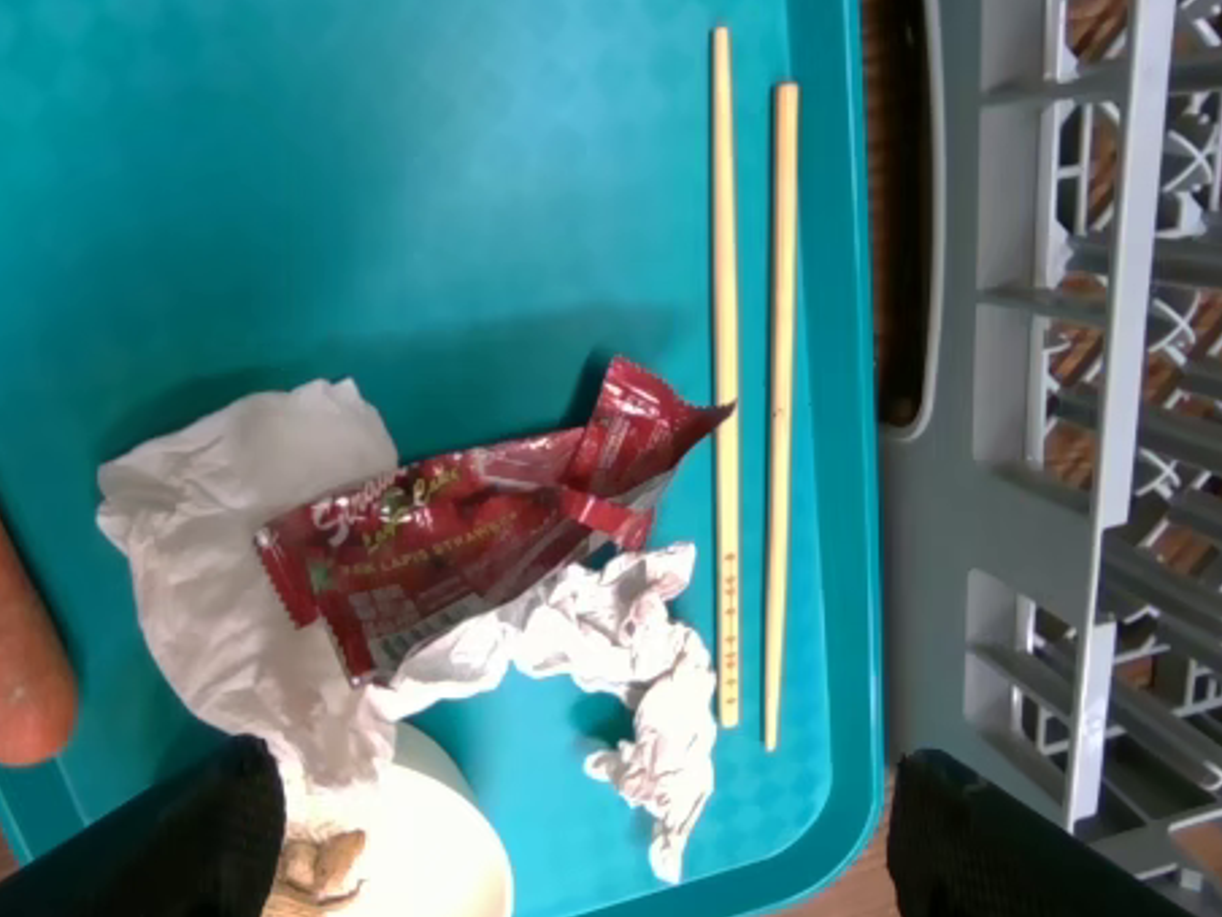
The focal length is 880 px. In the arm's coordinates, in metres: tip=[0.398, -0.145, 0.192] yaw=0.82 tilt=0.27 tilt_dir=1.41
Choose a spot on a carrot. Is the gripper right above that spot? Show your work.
Carrot: at (6, 661)
Spot straight below the gripper: (450, 398)
Offset right in the picture ≈ -0.129 m
Offset up in the picture ≈ -0.066 m
Picture right, in the arm's axes = (cos(yaw), sin(yaw)) = (cos(0.82), sin(0.82)) = (0.682, 0.731)
Picture up, in the arm's axes = (-sin(yaw), cos(yaw)) = (-0.731, 0.682)
Move = offset right × picture right + offset up × picture up = -0.129 × (0.682, 0.731) + (-0.066) × (-0.731, 0.682) = (-0.040, -0.139) m
Goal = tip + move = (0.398, -0.145) + (-0.040, -0.139) = (0.358, -0.284) m
Length of the move = √((-0.040)² + (-0.139)²) = 0.145 m
Lined up (within 0.02 m)? 0.145 ≥ 0.02, so no
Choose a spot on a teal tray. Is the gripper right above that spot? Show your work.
Teal tray: at (174, 196)
Spot straight below the gripper: (450, 398)
Offset right in the picture ≈ -0.073 m
Offset up in the picture ≈ 0.059 m
Picture right, in the arm's axes = (cos(yaw), sin(yaw)) = (cos(0.82), sin(0.82)) = (0.682, 0.731)
Picture up, in the arm's axes = (-sin(yaw), cos(yaw)) = (-0.731, 0.682)
Move = offset right × picture right + offset up × picture up = -0.073 × (0.682, 0.731) + 0.059 × (-0.731, 0.682) = (-0.093, -0.013) m
Goal = tip + move = (0.398, -0.145) + (-0.093, -0.013) = (0.305, -0.158) m
Length of the move = √((-0.093)² + (-0.013)²) = 0.094 m
Lined up (within 0.02 m)? 0.094 ≥ 0.02, so no
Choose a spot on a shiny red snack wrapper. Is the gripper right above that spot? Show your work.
Shiny red snack wrapper: at (414, 550)
Spot straight below the gripper: (450, 398)
Offset right in the picture ≈ -0.014 m
Offset up in the picture ≈ -0.038 m
Picture right, in the arm's axes = (cos(yaw), sin(yaw)) = (cos(0.82), sin(0.82)) = (0.682, 0.731)
Picture up, in the arm's axes = (-sin(yaw), cos(yaw)) = (-0.731, 0.682)
Move = offset right × picture right + offset up × picture up = -0.014 × (0.682, 0.731) + (-0.038) × (-0.731, 0.682) = (0.018, -0.036) m
Goal = tip + move = (0.398, -0.145) + (0.018, -0.036) = (0.416, -0.181) m
Length of the move = √(0.018² + (-0.036)²) = 0.040 m
Lined up (within 0.02 m)? 0.040 ≥ 0.02, so no
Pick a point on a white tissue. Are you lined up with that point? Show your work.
White tissue: at (290, 444)
Spot straight below the gripper: (450, 398)
Offset right in the picture ≈ -0.047 m
Offset up in the picture ≈ -0.010 m
Picture right, in the arm's axes = (cos(yaw), sin(yaw)) = (cos(0.82), sin(0.82)) = (0.682, 0.731)
Picture up, in the arm's axes = (-sin(yaw), cos(yaw)) = (-0.731, 0.682)
Move = offset right × picture right + offset up × picture up = -0.047 × (0.682, 0.731) + (-0.010) × (-0.731, 0.682) = (-0.025, -0.041) m
Goal = tip + move = (0.398, -0.145) + (-0.025, -0.041) = (0.373, -0.186) m
Length of the move = √((-0.025)² + (-0.041)²) = 0.048 m
Lined up (within 0.02 m)? 0.048 ≥ 0.02, so no
